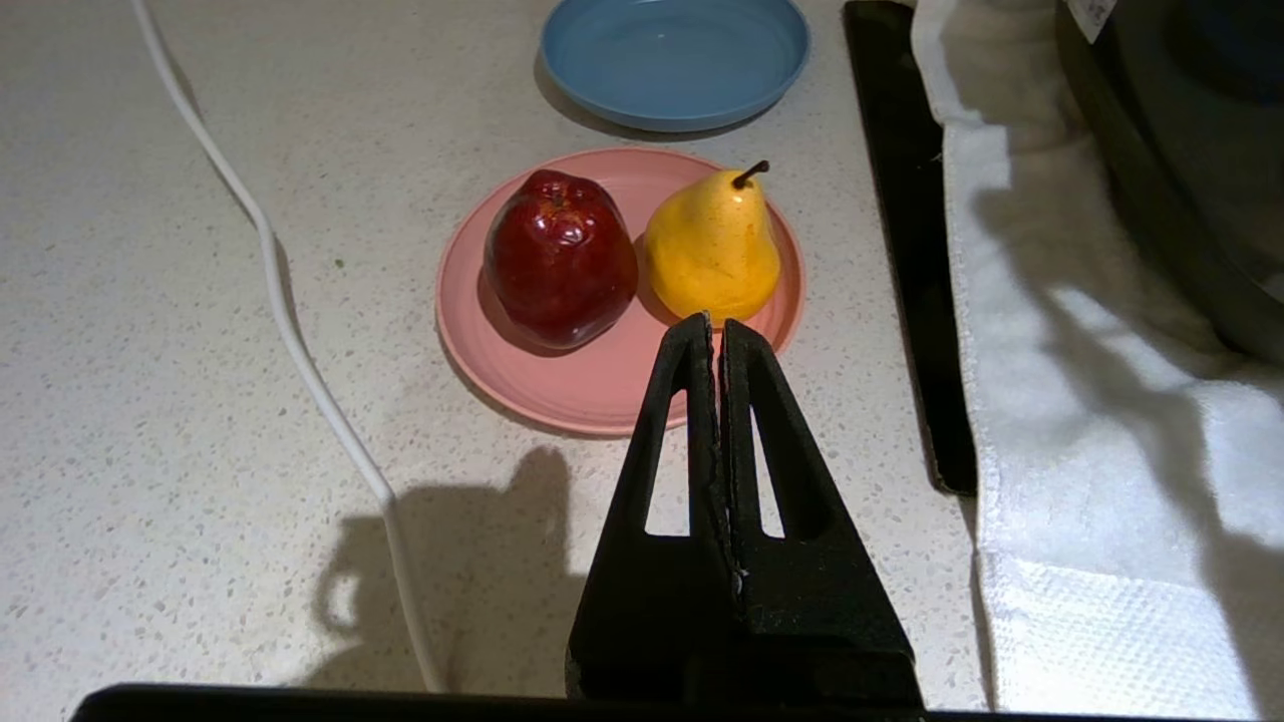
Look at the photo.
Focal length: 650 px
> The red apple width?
roughly 2.9 inches
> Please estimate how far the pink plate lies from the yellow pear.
I get 3.4 inches.
